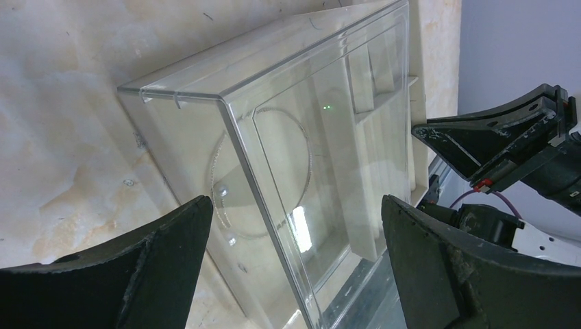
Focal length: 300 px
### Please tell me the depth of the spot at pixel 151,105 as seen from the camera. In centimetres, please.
15.9cm

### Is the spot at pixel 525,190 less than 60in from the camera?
Yes

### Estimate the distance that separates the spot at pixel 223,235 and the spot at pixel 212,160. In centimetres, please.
6.3cm

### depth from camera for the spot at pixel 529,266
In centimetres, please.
6.1cm

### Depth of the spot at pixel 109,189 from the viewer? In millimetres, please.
169mm

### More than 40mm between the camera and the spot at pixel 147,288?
Yes

